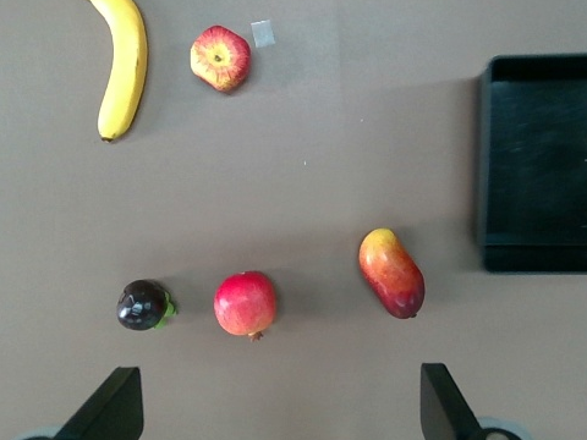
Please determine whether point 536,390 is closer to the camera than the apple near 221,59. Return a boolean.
false
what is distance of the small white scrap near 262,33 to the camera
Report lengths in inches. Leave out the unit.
23
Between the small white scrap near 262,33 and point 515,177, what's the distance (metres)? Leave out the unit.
0.37
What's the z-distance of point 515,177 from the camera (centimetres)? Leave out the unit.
60
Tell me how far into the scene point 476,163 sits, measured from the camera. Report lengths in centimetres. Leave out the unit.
60
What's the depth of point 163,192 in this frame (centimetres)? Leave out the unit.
62
